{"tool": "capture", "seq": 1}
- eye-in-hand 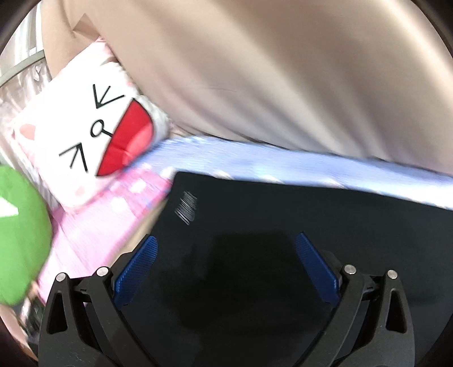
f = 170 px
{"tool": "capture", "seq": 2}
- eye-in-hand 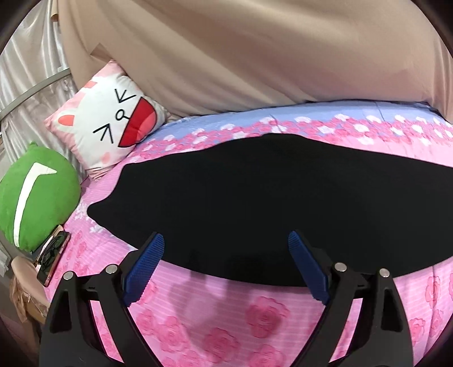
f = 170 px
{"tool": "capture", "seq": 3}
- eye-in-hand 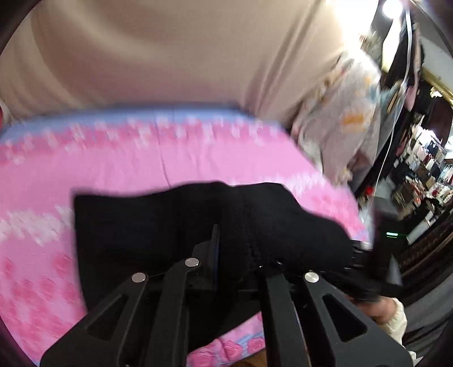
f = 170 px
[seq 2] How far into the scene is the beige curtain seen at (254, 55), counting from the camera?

Approximately 32.0 centimetres.

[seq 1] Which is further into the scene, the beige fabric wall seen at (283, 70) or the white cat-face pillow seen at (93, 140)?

The white cat-face pillow.

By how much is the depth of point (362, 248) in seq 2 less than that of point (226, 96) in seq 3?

44.3 centimetres.

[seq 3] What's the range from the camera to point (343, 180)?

Approximately 68.6 centimetres.

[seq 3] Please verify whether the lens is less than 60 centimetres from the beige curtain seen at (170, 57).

Yes.

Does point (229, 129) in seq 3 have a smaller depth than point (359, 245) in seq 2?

No.

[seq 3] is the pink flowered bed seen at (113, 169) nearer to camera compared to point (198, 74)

Yes.

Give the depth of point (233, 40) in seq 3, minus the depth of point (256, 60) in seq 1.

18.1 centimetres.

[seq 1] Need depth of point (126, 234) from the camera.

Approximately 24.2 centimetres.

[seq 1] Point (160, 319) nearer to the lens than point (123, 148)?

Yes.

